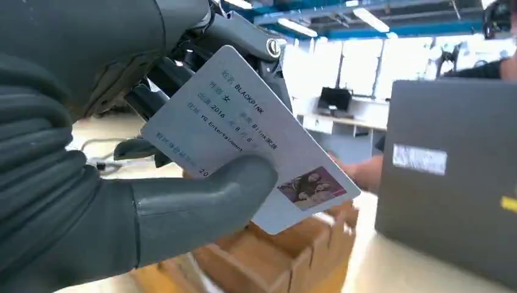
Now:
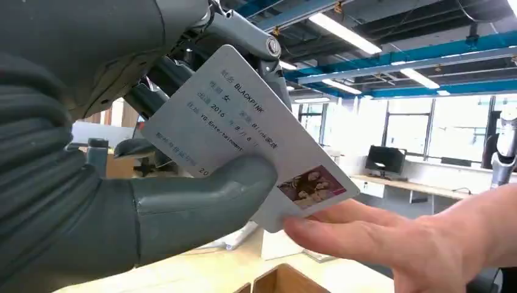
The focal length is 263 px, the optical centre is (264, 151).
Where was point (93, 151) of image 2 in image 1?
hidden
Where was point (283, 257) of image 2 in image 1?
hidden
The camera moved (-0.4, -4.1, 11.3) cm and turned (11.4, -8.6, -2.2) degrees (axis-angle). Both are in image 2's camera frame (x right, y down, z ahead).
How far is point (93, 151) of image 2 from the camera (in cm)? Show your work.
Same point in image 1: hidden, so can't triangulate
Depth ≈ 92.2 cm
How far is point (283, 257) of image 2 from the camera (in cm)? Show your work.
Same point in image 1: hidden, so can't triangulate
Depth ≈ 62.4 cm
